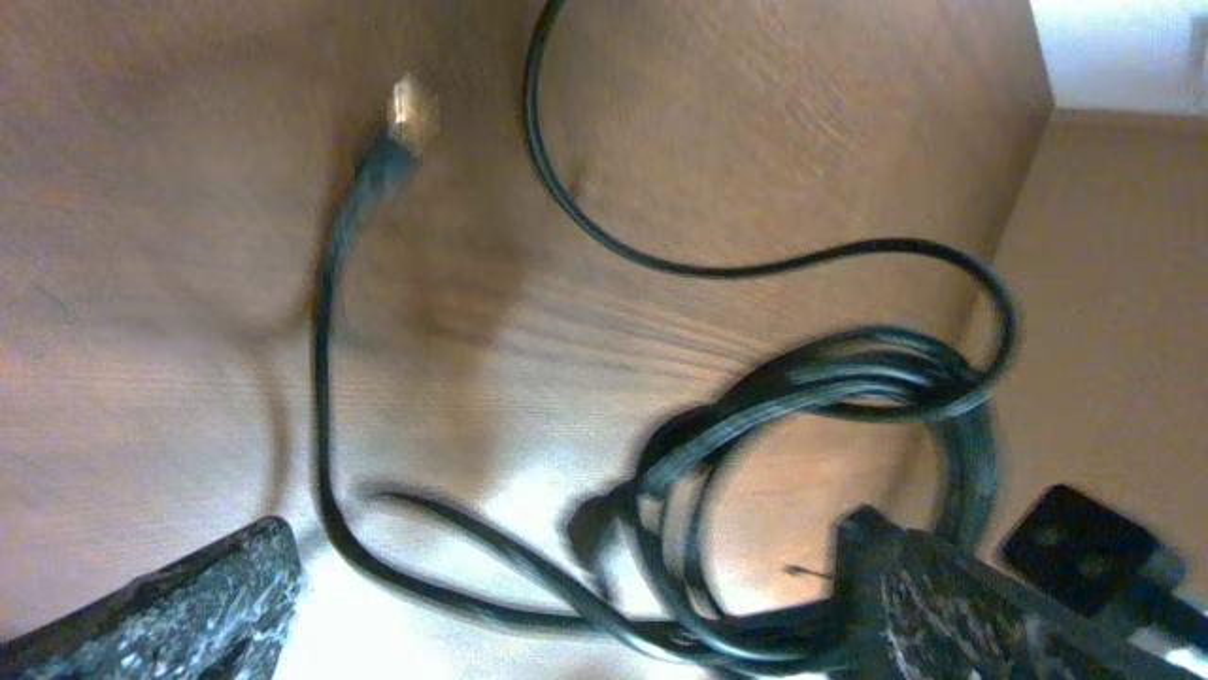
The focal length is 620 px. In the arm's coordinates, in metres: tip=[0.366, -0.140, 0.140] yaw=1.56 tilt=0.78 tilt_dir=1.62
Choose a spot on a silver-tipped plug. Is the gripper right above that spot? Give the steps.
Silver-tipped plug: at (412, 116)
Where the gripper would land: (266, 306)
Offset right in the picture ≈ 0.057 m
Offset up in the picture ≈ 0.055 m
Picture right, in the arm's axes = (cos(yaw), sin(yaw)) = (cos(1.56), sin(1.56)) = (0.011, 1.000)
Picture up, in the arm's axes = (-sin(yaw), cos(yaw)) = (-1.000, 0.011)
Move = offset right × picture right + offset up × picture up = 0.057 × (0.011, 1.000) + 0.055 × (-1.000, 0.011) = (-0.054, 0.058) m
Goal = tip + move = (0.366, -0.140) + (-0.054, 0.058) = (0.312, -0.082) m
Distance to move = √((-0.054)² + 0.058²) = 0.079 m
Lined up (within 0.02 m)? 0.079 ≥ 0.02, so no
